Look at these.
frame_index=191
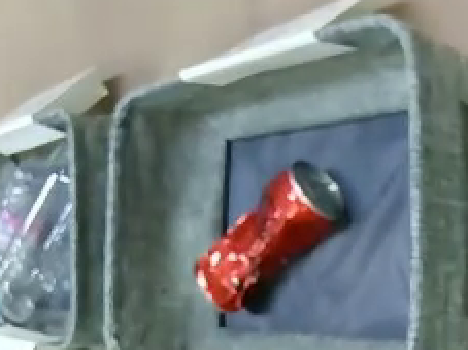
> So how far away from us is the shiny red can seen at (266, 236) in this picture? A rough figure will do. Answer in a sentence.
Seen from the camera, the shiny red can seen at (266, 236) lies at a depth of 542 millimetres.
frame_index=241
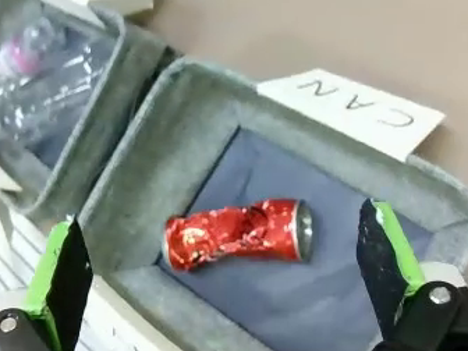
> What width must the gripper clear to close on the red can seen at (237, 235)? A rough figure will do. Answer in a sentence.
Edge to edge, the red can seen at (237, 235) spans 44 millimetres.
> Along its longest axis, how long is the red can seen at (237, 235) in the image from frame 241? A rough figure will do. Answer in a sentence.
The object referred to as the red can seen at (237, 235) in the image from frame 241 is roughly 128 millimetres long.
